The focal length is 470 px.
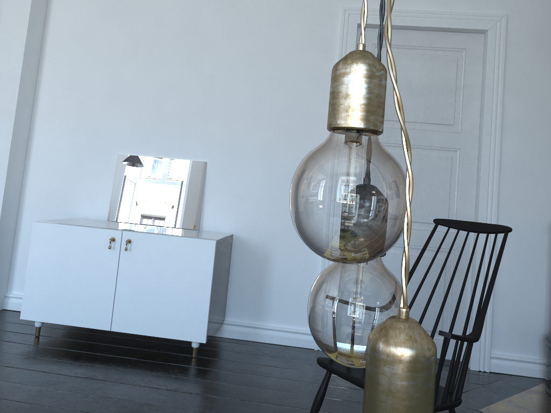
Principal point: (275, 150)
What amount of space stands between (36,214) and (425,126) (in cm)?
300

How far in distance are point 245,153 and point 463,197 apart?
1.59 meters

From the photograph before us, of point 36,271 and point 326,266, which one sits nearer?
point 36,271

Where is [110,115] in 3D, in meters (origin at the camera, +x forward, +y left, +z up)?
(3.65, 1.27, 0.27)

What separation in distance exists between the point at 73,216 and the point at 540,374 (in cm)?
345

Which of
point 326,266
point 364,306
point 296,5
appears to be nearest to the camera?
point 364,306

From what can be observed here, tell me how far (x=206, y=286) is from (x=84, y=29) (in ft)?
7.41

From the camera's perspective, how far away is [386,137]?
11.4 ft

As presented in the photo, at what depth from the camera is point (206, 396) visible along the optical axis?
7.89 feet

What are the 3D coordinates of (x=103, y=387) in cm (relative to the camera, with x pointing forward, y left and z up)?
(239, 87, -120)

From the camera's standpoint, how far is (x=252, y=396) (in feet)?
8.05

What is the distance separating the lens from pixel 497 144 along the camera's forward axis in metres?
3.30

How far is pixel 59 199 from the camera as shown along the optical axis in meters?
3.62

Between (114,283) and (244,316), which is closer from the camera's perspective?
(114,283)

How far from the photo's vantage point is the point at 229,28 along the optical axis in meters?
3.62

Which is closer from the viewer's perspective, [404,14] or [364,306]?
[364,306]

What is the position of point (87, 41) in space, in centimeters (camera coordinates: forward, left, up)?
(373, 148, 86)

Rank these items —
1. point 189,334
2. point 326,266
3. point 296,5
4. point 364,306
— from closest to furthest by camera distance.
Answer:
1. point 364,306
2. point 189,334
3. point 326,266
4. point 296,5

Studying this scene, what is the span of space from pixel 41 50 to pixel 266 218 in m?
2.23

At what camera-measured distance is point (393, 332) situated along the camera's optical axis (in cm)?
24

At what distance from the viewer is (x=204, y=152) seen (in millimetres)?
3540

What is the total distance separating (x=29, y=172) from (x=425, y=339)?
3.97 meters

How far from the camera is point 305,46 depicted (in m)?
3.54
